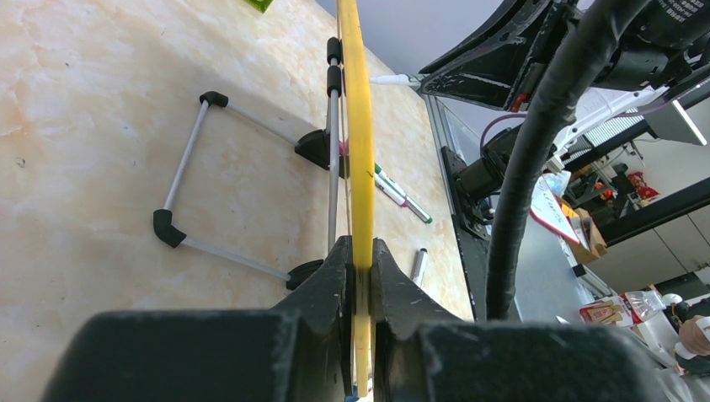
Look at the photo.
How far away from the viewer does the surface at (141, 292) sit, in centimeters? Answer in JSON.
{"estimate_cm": 20.5}
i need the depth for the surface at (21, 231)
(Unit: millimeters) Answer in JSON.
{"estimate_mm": 183}
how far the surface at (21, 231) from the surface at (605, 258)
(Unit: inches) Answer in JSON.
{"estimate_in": 100.8}
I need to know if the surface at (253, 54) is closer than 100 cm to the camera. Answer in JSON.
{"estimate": true}
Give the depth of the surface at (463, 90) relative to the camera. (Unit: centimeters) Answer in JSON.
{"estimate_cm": 33.6}
